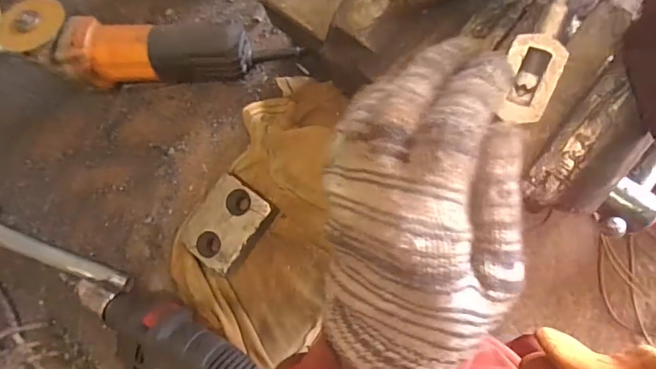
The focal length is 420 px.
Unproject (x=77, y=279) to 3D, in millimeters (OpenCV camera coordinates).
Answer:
(-295, 112, 483)

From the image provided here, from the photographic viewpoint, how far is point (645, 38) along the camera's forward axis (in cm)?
23.1

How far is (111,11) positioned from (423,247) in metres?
0.547

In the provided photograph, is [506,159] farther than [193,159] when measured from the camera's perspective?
No

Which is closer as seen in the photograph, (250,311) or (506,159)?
(506,159)

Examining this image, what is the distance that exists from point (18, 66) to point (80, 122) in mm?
114

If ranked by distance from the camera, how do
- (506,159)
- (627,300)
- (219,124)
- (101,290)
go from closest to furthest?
1. (506,159)
2. (101,290)
3. (219,124)
4. (627,300)

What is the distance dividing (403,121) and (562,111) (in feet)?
0.425

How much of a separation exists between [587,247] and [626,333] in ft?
0.802

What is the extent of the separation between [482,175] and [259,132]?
34.5 centimetres

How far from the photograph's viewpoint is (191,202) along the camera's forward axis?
515mm

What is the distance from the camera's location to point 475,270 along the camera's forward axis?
18.5cm

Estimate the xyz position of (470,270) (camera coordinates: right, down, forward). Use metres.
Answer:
(0.061, 0.038, 0.182)

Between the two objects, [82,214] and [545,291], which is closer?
[82,214]

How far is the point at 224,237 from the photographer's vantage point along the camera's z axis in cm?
47.1

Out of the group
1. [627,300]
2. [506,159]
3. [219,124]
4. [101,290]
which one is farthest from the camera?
[627,300]

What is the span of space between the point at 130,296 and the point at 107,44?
284 mm

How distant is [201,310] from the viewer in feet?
1.584

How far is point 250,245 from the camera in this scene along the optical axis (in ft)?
1.617

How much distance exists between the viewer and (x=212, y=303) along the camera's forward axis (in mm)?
477

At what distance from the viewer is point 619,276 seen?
1158 mm

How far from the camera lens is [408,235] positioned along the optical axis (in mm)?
170

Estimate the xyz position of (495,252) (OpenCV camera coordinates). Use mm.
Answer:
(73, 30, 184)
